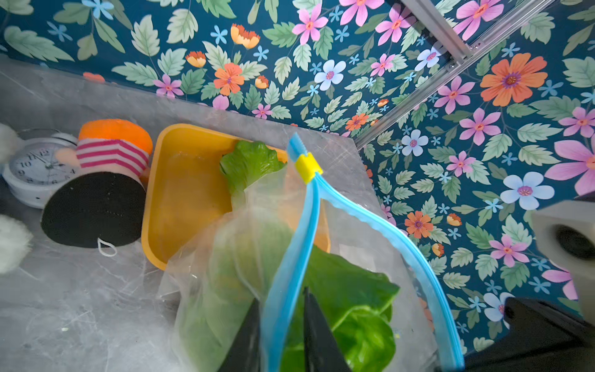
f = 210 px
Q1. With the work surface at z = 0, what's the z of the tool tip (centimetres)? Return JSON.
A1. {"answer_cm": 31.6}

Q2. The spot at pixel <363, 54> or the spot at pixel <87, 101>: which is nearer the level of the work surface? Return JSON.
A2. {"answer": "spot at pixel <87, 101>"}

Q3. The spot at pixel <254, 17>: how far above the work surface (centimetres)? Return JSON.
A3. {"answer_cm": 21.4}

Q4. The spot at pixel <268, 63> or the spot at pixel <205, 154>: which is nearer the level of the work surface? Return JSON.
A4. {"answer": "spot at pixel <205, 154>"}

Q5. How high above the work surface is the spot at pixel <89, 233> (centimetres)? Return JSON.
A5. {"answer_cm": 7.2}

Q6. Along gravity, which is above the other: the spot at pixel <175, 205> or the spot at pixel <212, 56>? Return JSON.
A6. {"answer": "spot at pixel <212, 56>"}

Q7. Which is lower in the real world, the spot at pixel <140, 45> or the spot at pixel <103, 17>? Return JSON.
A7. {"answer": "spot at pixel <140, 45>"}

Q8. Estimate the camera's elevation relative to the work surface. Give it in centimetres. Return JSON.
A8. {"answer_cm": 40.7}

